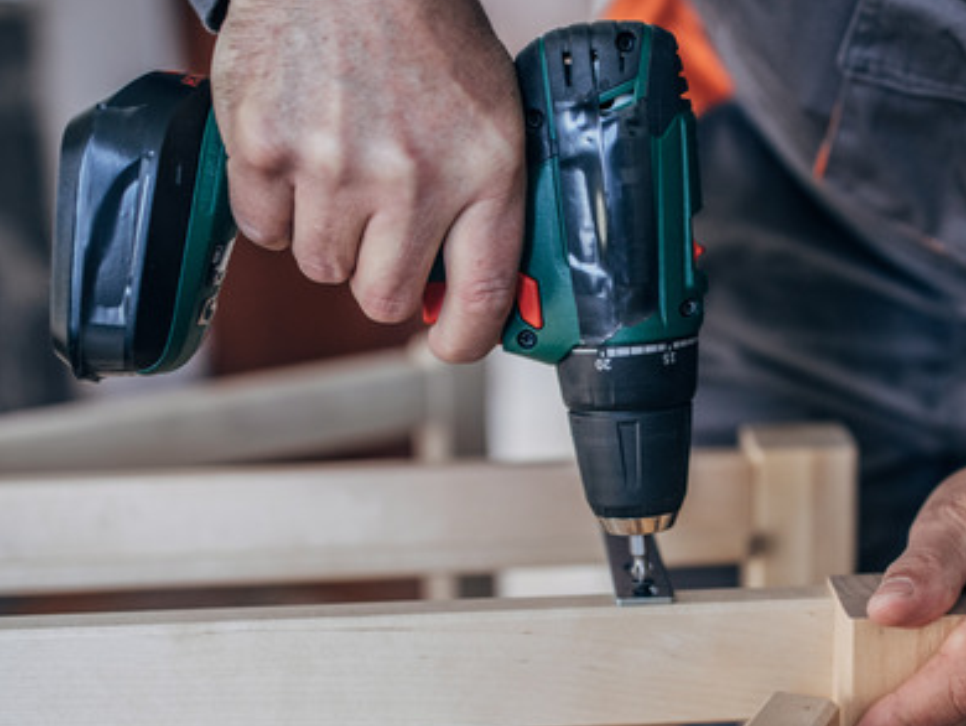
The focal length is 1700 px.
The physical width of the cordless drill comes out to 20.3 centimetres.
